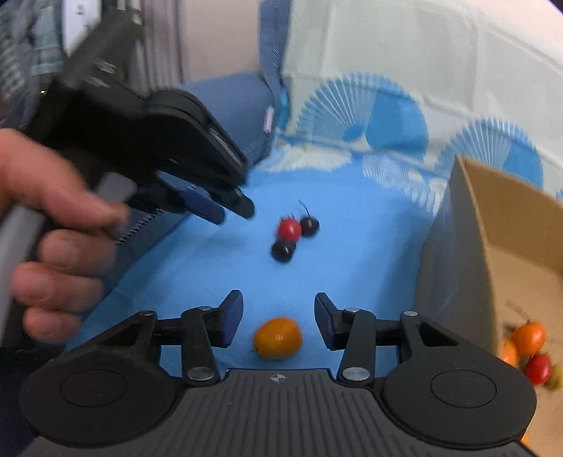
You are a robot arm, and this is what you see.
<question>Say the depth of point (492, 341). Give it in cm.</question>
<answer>About 8.4 cm.</answer>
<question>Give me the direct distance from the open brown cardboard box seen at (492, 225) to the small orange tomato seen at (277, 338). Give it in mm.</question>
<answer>About 306 mm.</answer>
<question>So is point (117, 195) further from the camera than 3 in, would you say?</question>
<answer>Yes.</answer>
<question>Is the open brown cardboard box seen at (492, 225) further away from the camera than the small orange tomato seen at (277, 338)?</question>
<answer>Yes.</answer>
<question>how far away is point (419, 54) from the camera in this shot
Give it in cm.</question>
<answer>About 36.1 cm.</answer>
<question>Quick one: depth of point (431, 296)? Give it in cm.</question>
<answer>About 20.3 cm.</answer>
